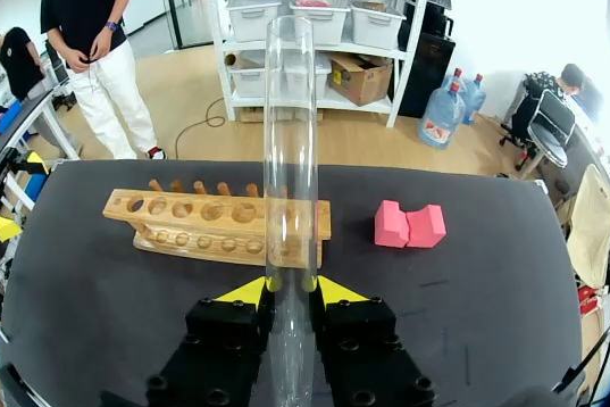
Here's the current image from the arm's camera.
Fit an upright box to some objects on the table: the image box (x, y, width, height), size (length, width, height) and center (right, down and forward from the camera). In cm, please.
pink foam block: [375, 200, 34, 48], [4.3, 4.2, 3.7], [10.6, 2.8, 27.8] cm
pink foam block: [406, 205, 40, 43], [4.0, 4.0, 3.9], [14.9, 3.3, 27.7] cm

